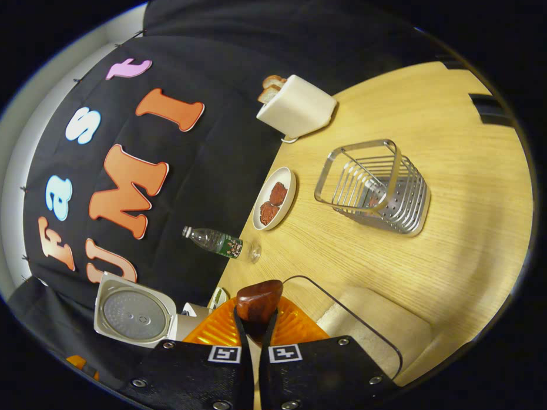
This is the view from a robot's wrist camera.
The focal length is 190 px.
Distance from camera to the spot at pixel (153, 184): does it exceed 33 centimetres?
Yes.

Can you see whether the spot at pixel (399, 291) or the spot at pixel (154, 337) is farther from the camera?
The spot at pixel (154, 337).

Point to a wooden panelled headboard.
I can't answer that: there isn't a wooden panelled headboard in the photo.

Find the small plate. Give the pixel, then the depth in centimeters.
(274, 198), 54 centimetres

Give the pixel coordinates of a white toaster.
(295, 106)

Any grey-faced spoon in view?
No.

